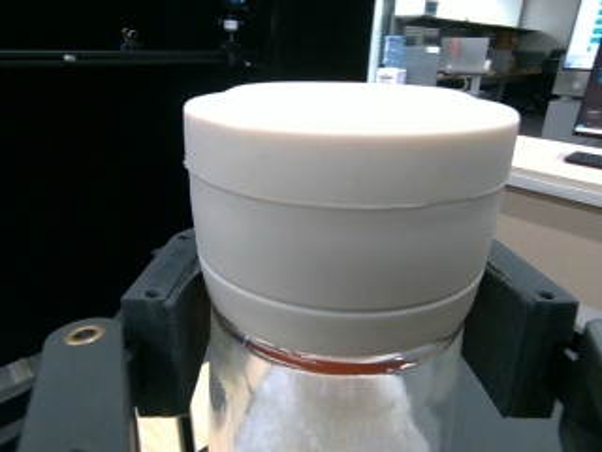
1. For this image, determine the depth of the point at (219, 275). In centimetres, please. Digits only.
7.1
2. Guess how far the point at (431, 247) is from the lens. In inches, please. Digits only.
2.5
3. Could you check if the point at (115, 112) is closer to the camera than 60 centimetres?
no
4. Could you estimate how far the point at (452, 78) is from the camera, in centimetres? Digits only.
417.1
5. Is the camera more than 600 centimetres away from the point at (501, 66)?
no
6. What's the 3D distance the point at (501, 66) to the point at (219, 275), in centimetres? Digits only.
545.7
